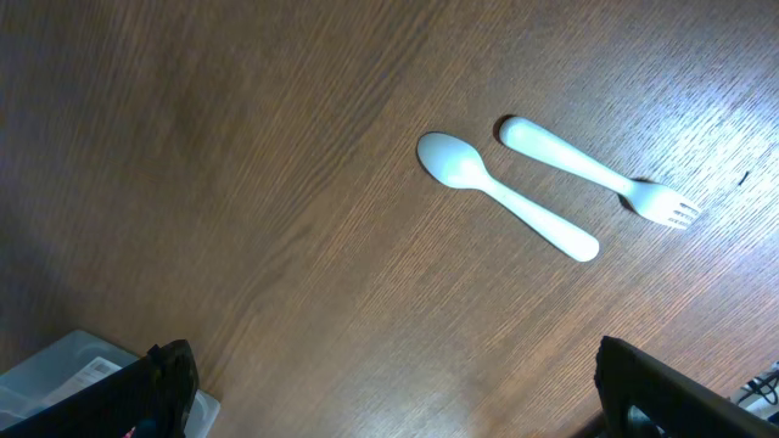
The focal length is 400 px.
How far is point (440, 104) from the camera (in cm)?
28.0
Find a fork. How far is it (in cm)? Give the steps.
Location: (659, 202)
Opposite edges: (501, 125), (693, 221)
Span in pixels = √((693 − 501)² + (221 − 125)²) = 215 px
Actual span ≈ 15.8 cm
Depth = focal length × actual span ÷ span in pixels = 400 × 15.8 ÷ 215 = 29.4 cm
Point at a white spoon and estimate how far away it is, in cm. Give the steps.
Location: (450, 158)
Opposite edges: (419, 143), (598, 246)
Span in pixels = √((598 − 419)² + (246 − 143)²) = 207 px
Actual span ≈ 15.7 cm
Depth = focal length × actual span ÷ span in pixels = 400 × 15.7 ÷ 207 = 30.3 cm
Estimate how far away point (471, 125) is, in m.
0.283
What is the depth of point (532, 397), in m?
0.358
